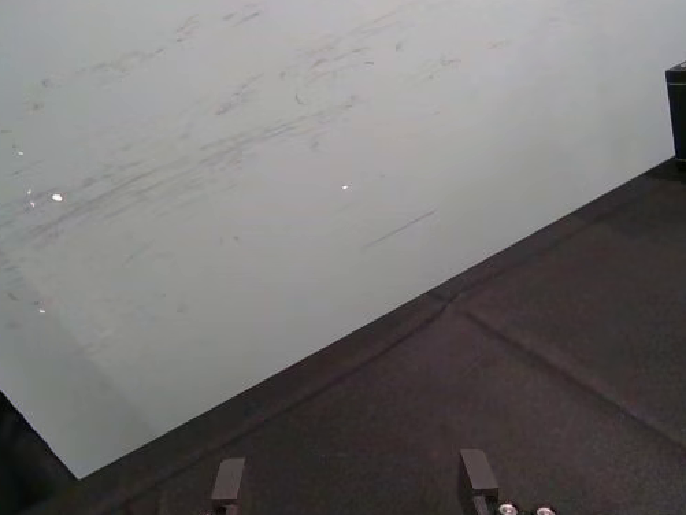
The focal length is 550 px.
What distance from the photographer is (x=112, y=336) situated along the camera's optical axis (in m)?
0.661

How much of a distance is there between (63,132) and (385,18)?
15.54 inches

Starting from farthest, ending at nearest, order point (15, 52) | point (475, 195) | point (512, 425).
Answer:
point (475, 195) → point (15, 52) → point (512, 425)

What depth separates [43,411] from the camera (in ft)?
2.148

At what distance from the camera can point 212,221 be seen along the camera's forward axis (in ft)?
2.170

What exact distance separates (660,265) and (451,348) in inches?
6.99

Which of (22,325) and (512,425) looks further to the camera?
(22,325)

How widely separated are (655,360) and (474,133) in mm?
473

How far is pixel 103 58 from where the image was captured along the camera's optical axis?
58.0cm

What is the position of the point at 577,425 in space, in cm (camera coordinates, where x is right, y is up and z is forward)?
(14.3, -10.2, 33.0)

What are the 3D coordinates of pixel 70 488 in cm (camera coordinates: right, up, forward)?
(-26.0, -22.0, 50.6)

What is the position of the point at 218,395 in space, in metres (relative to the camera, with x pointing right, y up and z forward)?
(-0.169, -0.187, 0.730)

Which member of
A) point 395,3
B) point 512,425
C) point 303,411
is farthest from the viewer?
point 395,3

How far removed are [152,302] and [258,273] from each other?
135 millimetres

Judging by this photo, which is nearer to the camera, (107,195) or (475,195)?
(107,195)

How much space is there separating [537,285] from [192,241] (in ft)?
1.309

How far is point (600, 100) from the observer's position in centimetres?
80.9

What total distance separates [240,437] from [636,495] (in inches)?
12.26

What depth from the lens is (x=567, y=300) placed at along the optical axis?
44.7 centimetres

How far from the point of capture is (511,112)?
30.02 inches

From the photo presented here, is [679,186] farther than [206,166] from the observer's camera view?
No

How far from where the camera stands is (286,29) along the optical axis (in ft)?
2.067

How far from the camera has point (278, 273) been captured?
71.0 centimetres
